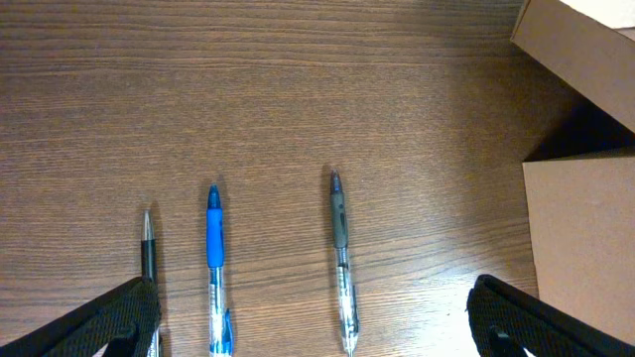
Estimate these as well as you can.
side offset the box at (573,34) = Right 0.160 metres
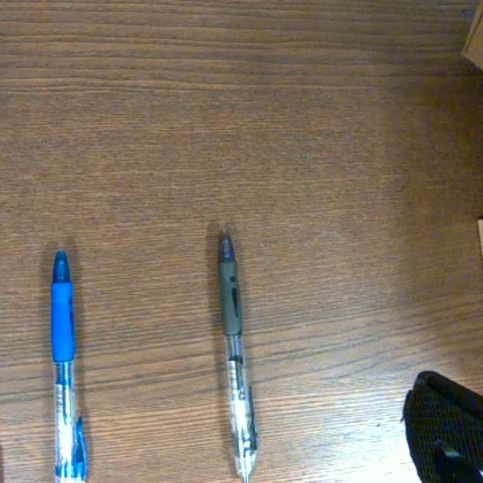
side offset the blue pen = Left 0.069 metres
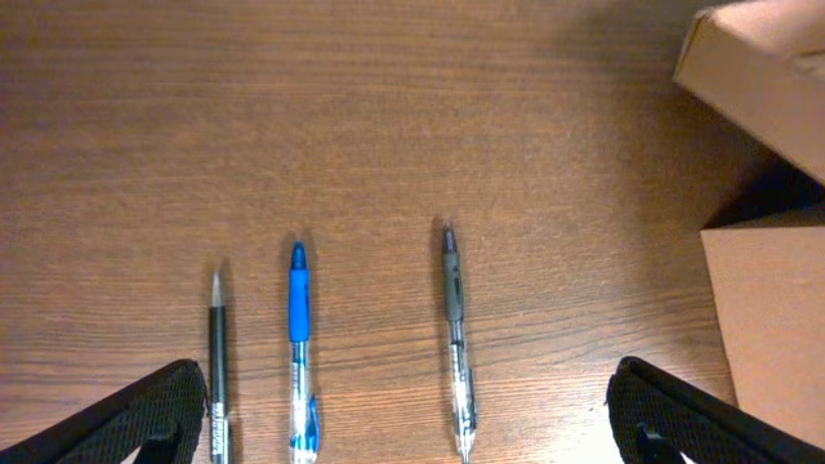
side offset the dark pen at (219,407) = Left 0.110 metres
